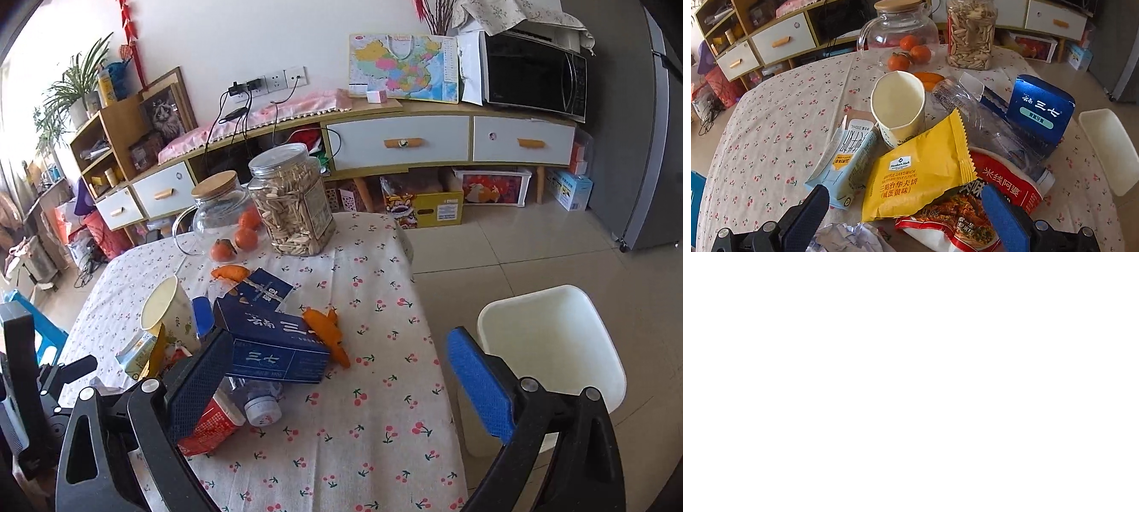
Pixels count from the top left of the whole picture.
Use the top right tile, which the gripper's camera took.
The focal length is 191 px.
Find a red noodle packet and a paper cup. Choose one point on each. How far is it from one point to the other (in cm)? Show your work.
Red noodle packet: pixel (974, 207), depth ≈ 12.8 cm
Paper cup: pixel (898, 108), depth ≈ 17.6 cm
Difference in the image plane ≈ 9.8 cm
Depth difference = 17.6 - 12.8 = 4.8 cm
Total distance = √(difference in the image plane² + depth difference²) = √(9.8² + 4.8²) = 10.9 cm
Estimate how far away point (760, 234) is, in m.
0.055
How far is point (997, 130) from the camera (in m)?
0.175
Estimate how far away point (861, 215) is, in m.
0.191
